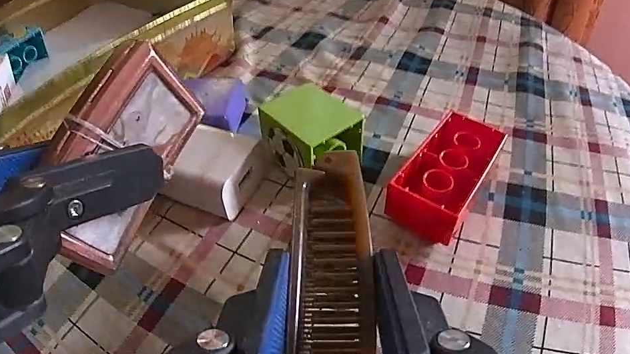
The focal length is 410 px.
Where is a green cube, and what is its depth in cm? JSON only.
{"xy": [311, 123], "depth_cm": 17.6}
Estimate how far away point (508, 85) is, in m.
0.25
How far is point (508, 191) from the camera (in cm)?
18.4
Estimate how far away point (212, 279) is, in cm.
15.2
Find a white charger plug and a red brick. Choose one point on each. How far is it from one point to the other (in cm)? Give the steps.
White charger plug: pixel (217, 179), depth ≈ 16.4 cm
Red brick: pixel (444, 173), depth ≈ 16.5 cm
Difference in the image plane ≈ 9.3 cm
Depth difference = 16.5 - 16.4 = 0.1 cm
Straight-line distance = sqrt(difference in the image plane^2 + depth difference^2) = sqrt(9.3^2 + 0.1^2) = 9.3 cm
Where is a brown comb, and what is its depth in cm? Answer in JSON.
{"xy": [334, 297], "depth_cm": 11.0}
